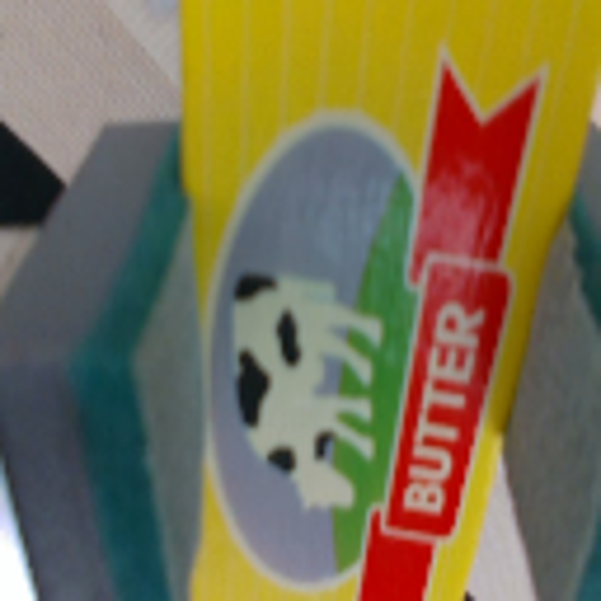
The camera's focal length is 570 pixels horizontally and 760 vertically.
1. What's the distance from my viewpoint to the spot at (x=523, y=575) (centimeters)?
23.1
